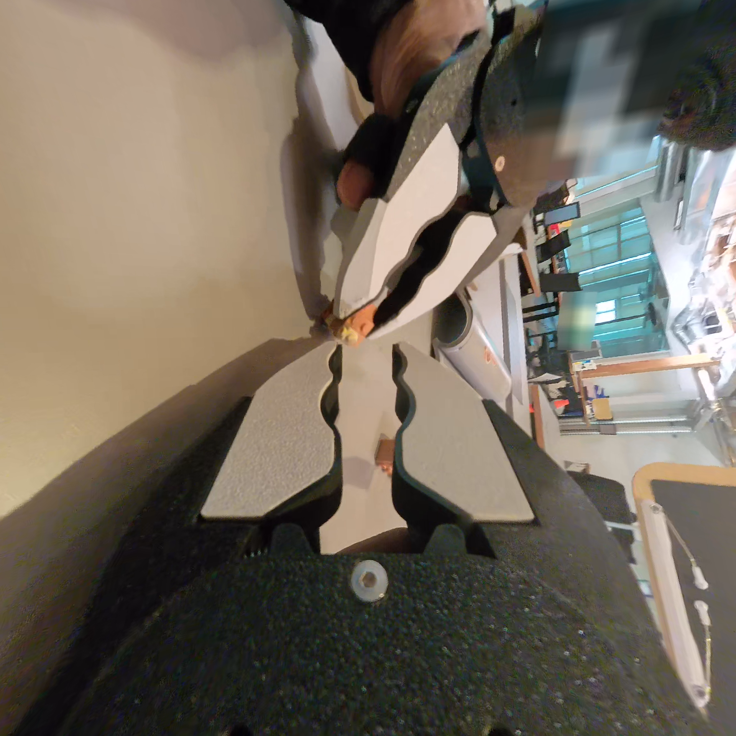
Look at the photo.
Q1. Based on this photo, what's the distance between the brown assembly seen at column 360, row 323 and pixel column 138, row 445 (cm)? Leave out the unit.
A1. 10.2

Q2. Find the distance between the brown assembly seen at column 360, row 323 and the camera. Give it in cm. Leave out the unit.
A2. 15.7

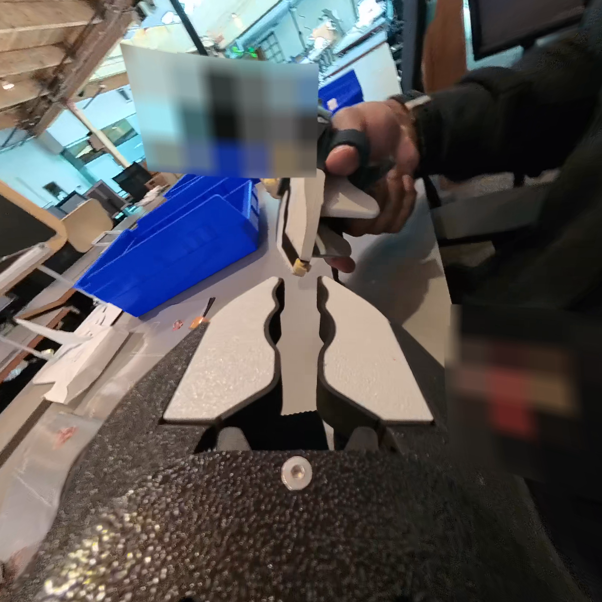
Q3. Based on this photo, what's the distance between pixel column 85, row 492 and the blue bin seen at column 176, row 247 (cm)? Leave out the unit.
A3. 37.4

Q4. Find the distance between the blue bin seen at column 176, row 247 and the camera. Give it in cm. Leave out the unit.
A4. 37.4

